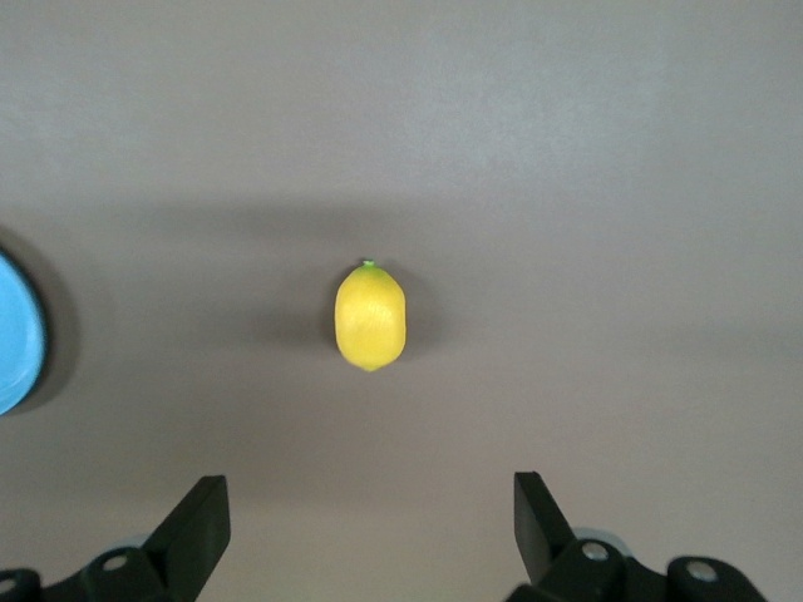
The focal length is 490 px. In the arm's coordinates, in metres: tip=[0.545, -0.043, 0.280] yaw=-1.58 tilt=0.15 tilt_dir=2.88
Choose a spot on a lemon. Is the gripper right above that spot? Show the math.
Lemon: at (369, 304)
Where the gripper would land: (399, 299)
Error right in the picture ≈ -0.023 m
Error up in the picture ≈ 0.000 m
Picture right, in the arm's axes = (cos(yaw), sin(yaw)) = (cos(-1.58), sin(-1.58)) = (-0.009, -1.000)
Picture up, in the arm's axes = (-sin(yaw), cos(yaw)) = (1.000, -0.009)
Move = error right × picture right + error up × picture up = -0.023 × (-0.009, -1.000) + 0.000 × (1.000, -0.009) = (0.000, 0.023) m
Target = tip + move = (0.545, -0.043) + (0.000, 0.023) = (0.545, -0.020) m
Distance to move = √(0.000² + 0.023²) = 0.023 m
Lined up (within 0.02 m)? 0.023 ≥ 0.02, so no
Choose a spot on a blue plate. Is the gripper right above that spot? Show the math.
Blue plate: at (23, 341)
Where the gripper would land: (399, 299)
Error right in the picture ≈ -0.348 m
Error up in the picture ≈ -0.045 m
Picture right, in the arm's axes = (cos(yaw), sin(yaw)) = (cos(-1.58), sin(-1.58)) = (-0.009, -1.000)
Picture up, in the arm's axes = (-sin(yaw), cos(yaw)) = (1.000, -0.009)
Move = error right × picture right + error up × picture up = -0.348 × (-0.009, -1.000) + (-0.045) × (1.000, -0.009) = (-0.042, 0.348) m
Target = tip + move = (0.545, -0.043) + (-0.042, 0.348) = (0.503, 0.305) m
Distance to move = √((-0.042)² + 0.348²) = 0.351 m
Lined up (within 0.02 m)? 0.351 ≥ 0.02, so no
